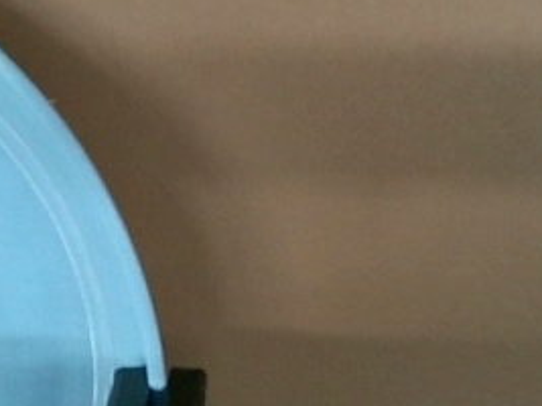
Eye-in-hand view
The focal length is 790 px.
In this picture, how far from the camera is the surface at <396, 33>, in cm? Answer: Around 16.8 cm.
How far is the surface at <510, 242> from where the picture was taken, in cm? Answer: Somewhere near 18.4 cm.
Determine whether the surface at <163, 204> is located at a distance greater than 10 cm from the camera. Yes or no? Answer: yes
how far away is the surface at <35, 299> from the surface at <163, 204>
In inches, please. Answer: Around 1.4 in, point to point.
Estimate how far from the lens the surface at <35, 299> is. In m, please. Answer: 0.169 m from the camera.
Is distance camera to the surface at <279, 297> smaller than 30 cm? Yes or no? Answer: yes
